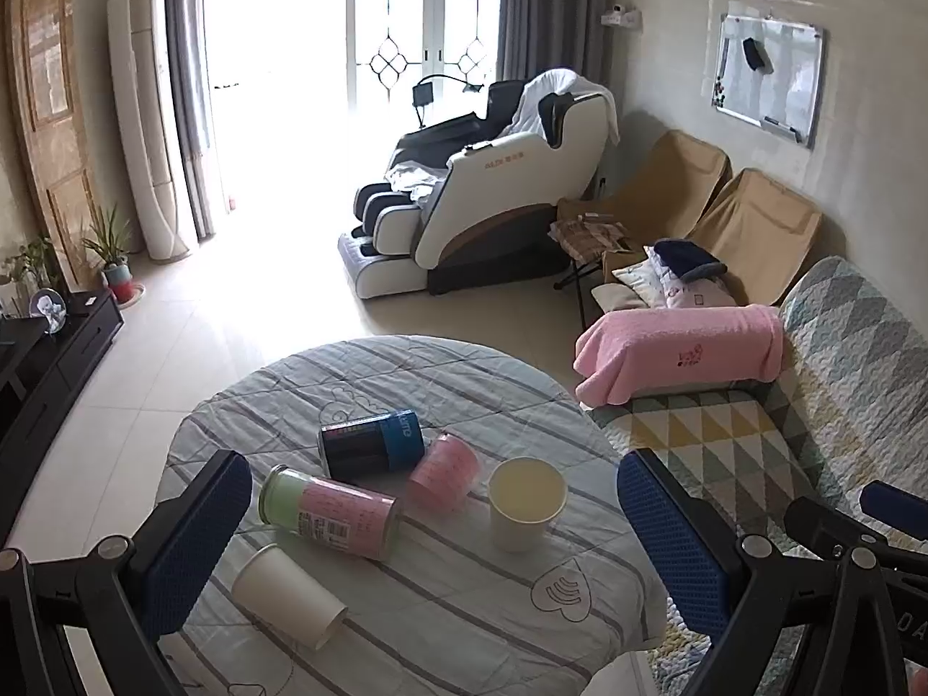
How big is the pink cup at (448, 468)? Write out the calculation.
Actual span ≈ 8.0 cm
Endpoints: (423, 507), (465, 443)
Span in the image = sqrt((465 - 423)^2 + (507 - 443)^2) = 77 px
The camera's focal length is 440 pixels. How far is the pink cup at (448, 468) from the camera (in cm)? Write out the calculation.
Depth = focal length * actual span / span in the image = 440 * 8.0 / 77 = 45.7 cm
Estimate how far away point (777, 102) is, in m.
1.057
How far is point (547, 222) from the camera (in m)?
2.091
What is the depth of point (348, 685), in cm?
28.5
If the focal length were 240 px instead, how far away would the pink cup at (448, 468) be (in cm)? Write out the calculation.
Depth = focal length * actual span / span in the image = 240 * 8.0 / 77 = 24.9 cm
